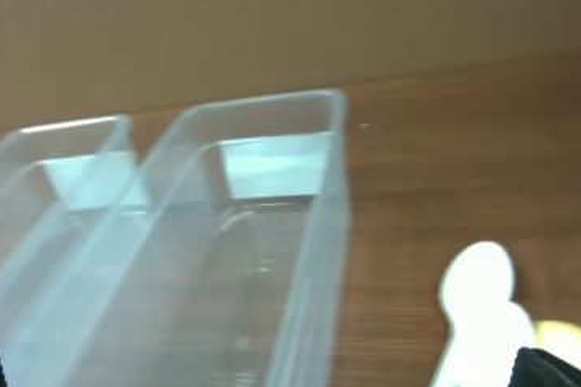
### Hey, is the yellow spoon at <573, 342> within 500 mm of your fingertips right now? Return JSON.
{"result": true}

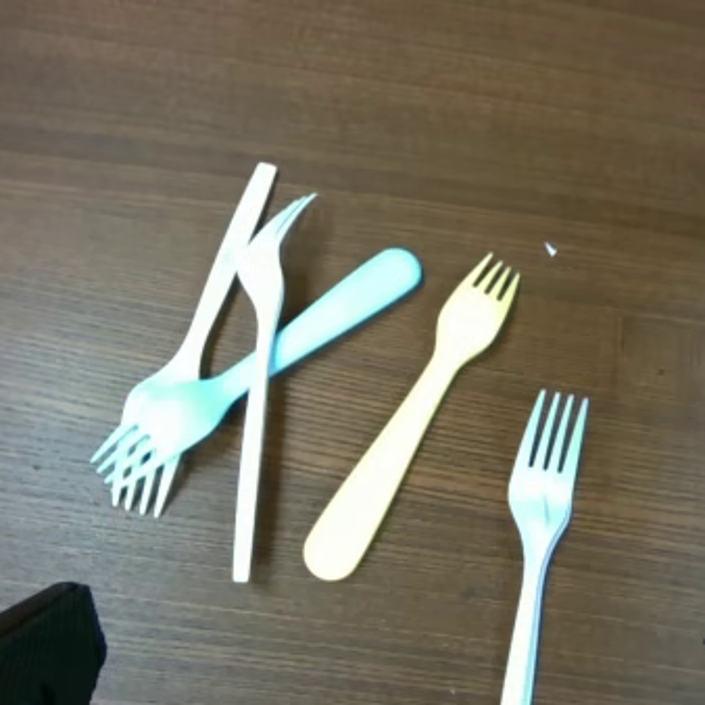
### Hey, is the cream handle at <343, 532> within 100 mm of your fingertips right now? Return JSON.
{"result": false}

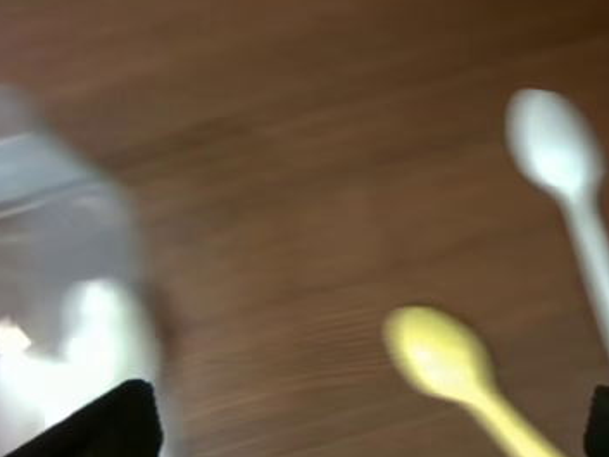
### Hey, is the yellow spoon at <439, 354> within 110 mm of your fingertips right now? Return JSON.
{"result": false}

